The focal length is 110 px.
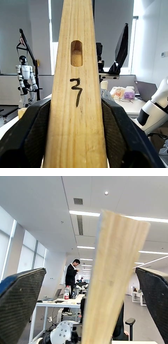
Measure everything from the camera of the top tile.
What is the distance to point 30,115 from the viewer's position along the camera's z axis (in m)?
0.06

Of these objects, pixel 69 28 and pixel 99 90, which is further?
pixel 69 28

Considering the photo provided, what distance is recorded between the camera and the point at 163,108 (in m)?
0.30

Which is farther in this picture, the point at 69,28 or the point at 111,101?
the point at 69,28

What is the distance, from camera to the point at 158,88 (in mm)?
327

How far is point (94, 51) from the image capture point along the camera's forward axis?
102 millimetres

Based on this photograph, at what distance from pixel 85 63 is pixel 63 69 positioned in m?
0.02

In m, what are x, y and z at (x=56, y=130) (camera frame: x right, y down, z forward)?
(-0.018, 0.031, 0.068)

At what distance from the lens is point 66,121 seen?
72 mm

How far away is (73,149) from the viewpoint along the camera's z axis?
64 mm

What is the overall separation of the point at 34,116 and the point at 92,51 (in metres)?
0.07

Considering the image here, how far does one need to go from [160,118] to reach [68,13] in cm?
33.9

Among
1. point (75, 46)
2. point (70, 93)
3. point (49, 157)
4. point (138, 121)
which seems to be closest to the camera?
point (49, 157)

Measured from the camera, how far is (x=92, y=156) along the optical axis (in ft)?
0.21

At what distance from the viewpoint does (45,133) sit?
0.226 ft

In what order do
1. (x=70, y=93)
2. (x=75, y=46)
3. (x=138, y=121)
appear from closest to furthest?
(x=70, y=93), (x=75, y=46), (x=138, y=121)

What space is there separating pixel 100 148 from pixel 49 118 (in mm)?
39

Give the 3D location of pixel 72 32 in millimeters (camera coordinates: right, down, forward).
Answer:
(-12, -49, 107)

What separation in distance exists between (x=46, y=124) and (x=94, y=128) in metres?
0.03

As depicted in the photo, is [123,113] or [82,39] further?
[82,39]

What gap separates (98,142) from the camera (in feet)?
0.22

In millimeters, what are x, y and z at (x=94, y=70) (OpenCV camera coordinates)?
(9, -11, 93)
